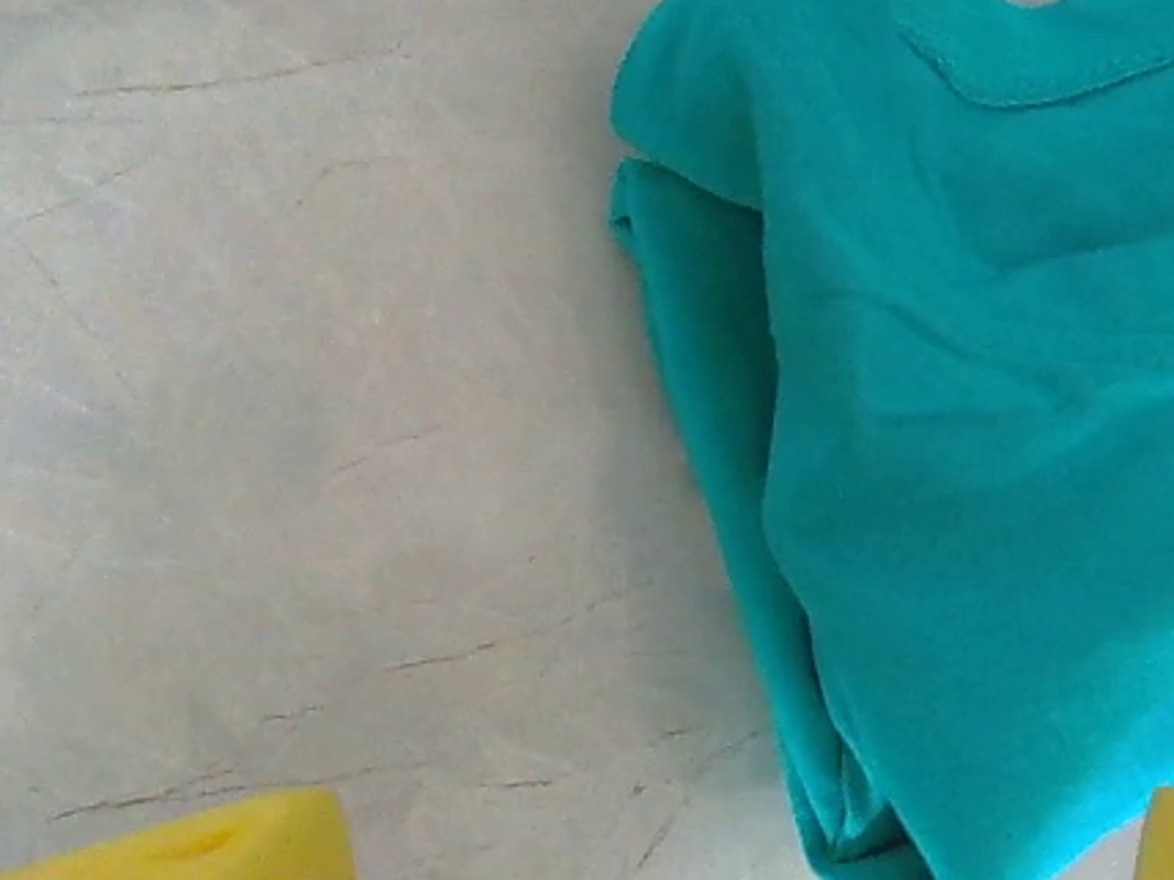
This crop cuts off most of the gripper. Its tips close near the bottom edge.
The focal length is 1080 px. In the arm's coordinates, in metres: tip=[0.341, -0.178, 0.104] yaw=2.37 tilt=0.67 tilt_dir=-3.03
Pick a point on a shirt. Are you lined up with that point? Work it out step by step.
Shirt: pixel (1136, 467)
Spot straight below the gripper: (499, 692)
Error right in the picture ≈ 0.076 m
Error up in the picture ≈ 0.034 m
Picture right, in the arm's axes = (cos(yaw), sin(yaw)) = (cos(2.37), sin(2.37)) = (-0.717, 0.697)
Picture up, in the arm's axes = (-sin(yaw), cos(yaw)) = (-0.697, -0.717)
Move = error right × picture right + error up × picture up = 0.076 × (-0.717, 0.697) + 0.034 × (-0.697, -0.717) = (-0.078, 0.029) m
New position = tip + move = (0.341, -0.178) + (-0.078, 0.029) = (0.263, -0.149) m
Length of the move = √((-0.078)² + 0.029²) = 0.083 m
Lined up (within 0.02 m)? 0.083 ≥ 0.02, so no
